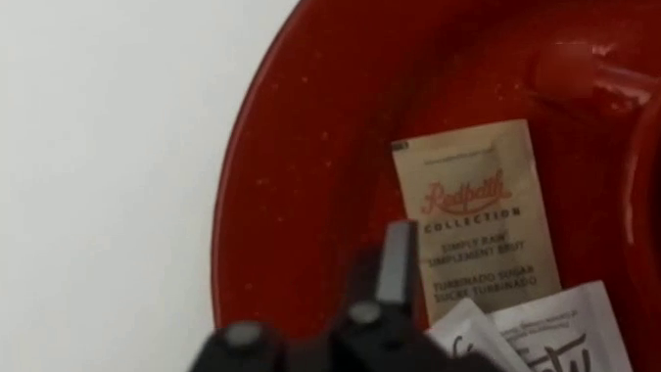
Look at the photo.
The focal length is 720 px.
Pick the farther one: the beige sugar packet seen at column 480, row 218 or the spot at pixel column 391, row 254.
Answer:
the beige sugar packet seen at column 480, row 218
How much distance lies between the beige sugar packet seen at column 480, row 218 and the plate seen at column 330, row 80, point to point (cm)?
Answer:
6.3 cm
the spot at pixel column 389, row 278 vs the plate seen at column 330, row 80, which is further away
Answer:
the plate seen at column 330, row 80
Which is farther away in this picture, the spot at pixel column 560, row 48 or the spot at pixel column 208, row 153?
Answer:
the spot at pixel column 208, row 153
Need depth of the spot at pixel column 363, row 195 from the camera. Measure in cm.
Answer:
23.2 cm
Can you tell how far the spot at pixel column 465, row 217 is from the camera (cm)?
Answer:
22.1 cm
